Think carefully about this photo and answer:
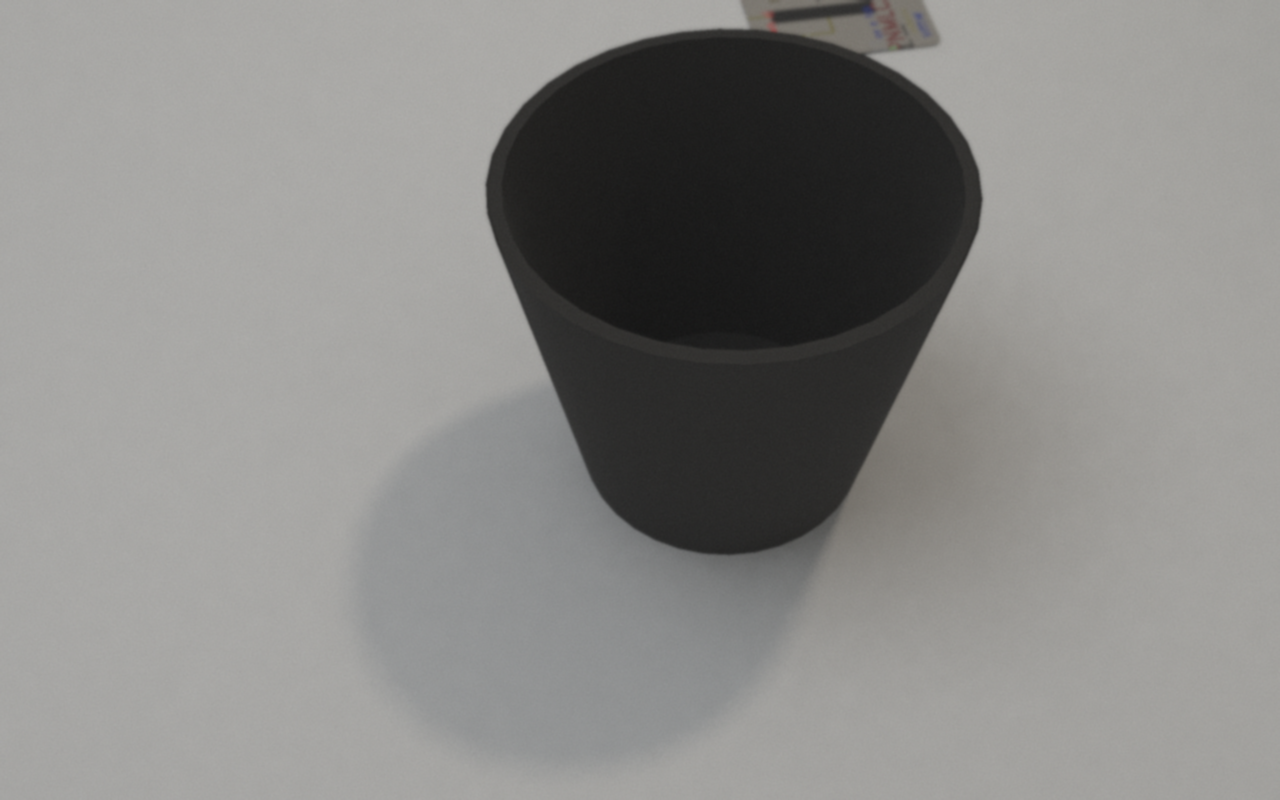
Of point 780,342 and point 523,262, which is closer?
point 523,262

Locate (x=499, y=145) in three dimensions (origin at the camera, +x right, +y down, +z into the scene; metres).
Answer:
(-0.026, -0.048, 0.254)

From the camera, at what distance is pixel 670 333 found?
1.051 ft

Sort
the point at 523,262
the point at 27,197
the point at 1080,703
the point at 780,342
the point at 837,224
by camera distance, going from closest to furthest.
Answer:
the point at 523,262
the point at 1080,703
the point at 837,224
the point at 780,342
the point at 27,197

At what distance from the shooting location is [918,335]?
0.780 feet

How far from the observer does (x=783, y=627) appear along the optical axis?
0.277 meters

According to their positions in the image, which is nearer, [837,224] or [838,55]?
[838,55]

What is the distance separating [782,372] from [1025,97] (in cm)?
19.8

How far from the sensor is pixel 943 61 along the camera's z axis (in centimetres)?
39.3

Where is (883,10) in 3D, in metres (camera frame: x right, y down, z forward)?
(0.073, -0.118, 0.408)

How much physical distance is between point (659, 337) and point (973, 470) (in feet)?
0.257

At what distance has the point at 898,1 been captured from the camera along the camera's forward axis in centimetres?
41.0

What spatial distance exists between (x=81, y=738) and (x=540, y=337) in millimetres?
121

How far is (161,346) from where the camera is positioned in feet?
1.082

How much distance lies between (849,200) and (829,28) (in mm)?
136

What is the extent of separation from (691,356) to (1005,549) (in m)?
0.104

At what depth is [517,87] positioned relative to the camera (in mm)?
390

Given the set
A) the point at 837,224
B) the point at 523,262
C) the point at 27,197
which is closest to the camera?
the point at 523,262

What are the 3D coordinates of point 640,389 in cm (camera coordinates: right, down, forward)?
(0.0, -0.2, 23.3)

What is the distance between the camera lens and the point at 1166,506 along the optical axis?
293 millimetres

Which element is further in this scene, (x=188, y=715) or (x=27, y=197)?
(x=27, y=197)

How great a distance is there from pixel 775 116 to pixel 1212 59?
0.178 meters

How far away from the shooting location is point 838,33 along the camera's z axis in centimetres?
40.1
